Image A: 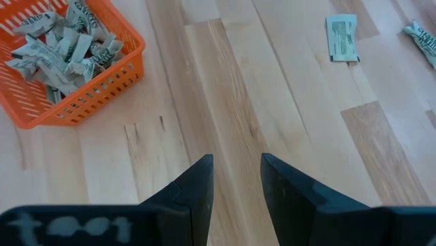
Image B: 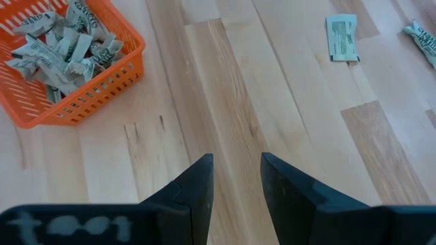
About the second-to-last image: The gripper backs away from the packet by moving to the left.
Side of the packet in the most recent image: right.
